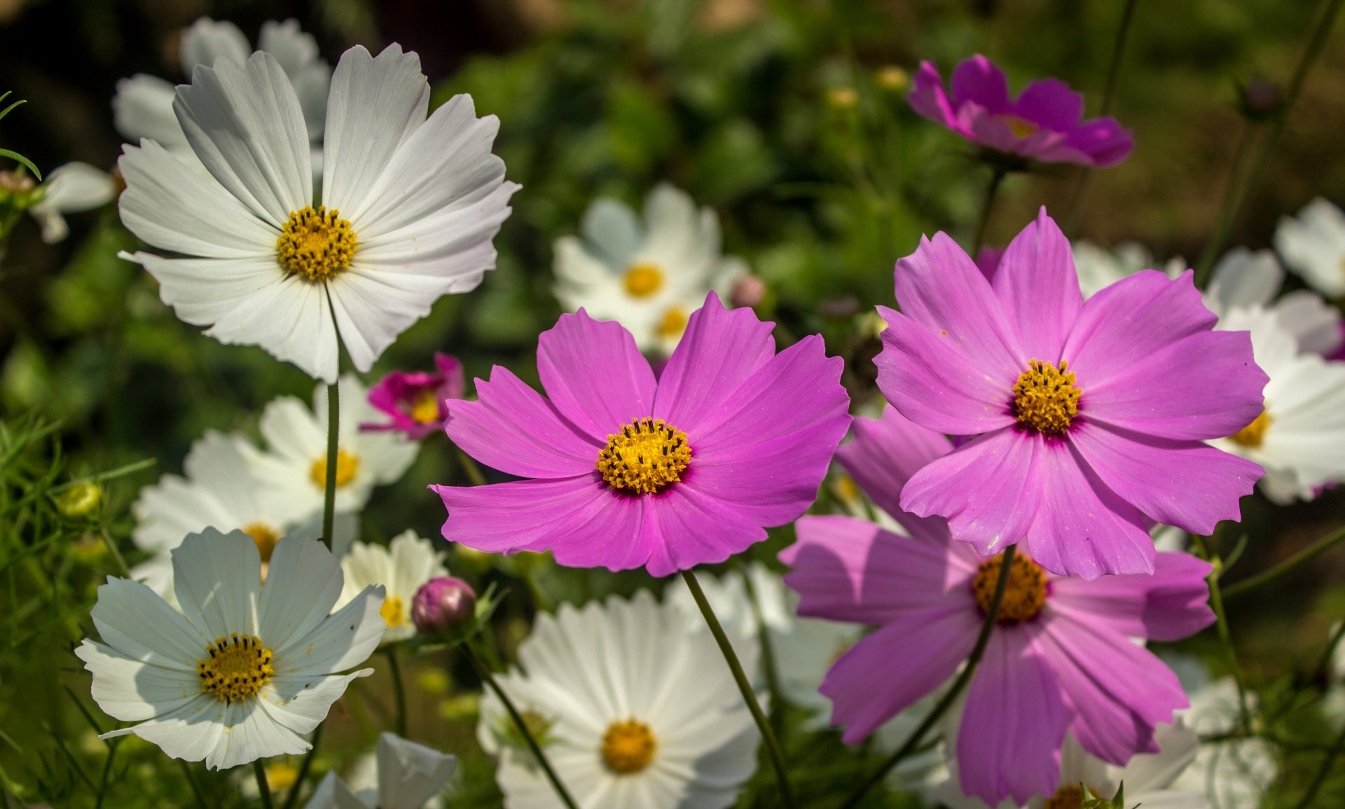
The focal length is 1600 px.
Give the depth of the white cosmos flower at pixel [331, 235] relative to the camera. 28.0 cm
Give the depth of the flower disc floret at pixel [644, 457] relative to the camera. 27.5 cm
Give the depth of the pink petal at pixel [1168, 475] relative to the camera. 26.5 cm
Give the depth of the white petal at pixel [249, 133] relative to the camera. 27.8 cm
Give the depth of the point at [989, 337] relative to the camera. 27.5 cm
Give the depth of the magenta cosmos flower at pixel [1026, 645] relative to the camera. 29.2 cm
